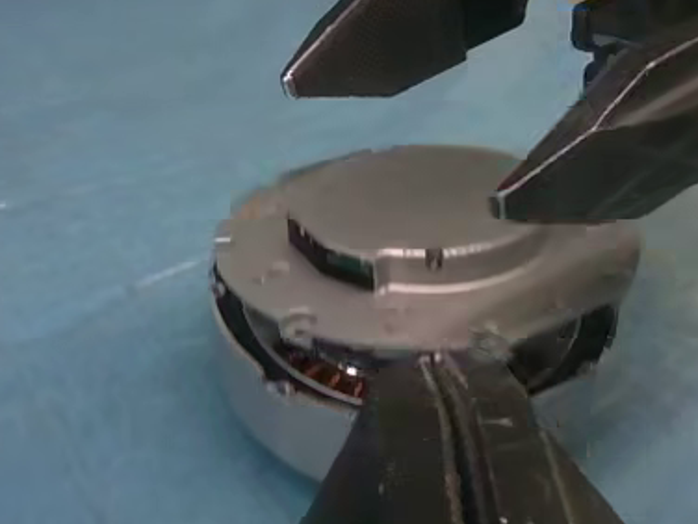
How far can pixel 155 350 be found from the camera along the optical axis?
7.71 inches

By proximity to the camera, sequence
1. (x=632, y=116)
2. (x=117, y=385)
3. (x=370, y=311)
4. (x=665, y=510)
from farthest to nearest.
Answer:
(x=117, y=385)
(x=665, y=510)
(x=370, y=311)
(x=632, y=116)

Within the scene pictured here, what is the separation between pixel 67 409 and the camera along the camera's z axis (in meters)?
0.178

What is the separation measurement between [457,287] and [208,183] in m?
0.149

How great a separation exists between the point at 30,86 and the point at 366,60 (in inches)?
8.60

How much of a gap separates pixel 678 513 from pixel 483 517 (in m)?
0.119

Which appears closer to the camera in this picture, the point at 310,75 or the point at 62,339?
the point at 310,75

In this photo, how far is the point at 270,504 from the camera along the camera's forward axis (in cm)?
15.7

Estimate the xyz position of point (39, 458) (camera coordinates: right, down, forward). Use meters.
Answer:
(-0.071, 0.046, 0.166)

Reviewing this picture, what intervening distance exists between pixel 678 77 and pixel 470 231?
45mm

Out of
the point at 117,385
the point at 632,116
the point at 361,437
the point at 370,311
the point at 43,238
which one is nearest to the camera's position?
the point at 361,437

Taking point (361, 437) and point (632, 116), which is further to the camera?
point (632, 116)

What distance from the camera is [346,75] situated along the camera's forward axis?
0.169 meters

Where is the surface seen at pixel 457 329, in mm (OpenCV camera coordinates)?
(20, 13, 134)

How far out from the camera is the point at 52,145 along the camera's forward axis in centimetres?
28.7

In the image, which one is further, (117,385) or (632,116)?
(117,385)

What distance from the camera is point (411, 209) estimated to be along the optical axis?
154 millimetres

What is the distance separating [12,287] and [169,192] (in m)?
0.067

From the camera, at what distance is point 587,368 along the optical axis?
0.489 ft

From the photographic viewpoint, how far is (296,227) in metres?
0.154

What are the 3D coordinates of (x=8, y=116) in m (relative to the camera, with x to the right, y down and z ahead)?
(-0.141, -0.060, 0.307)

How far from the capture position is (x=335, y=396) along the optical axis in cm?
13.9

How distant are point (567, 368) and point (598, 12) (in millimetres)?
89
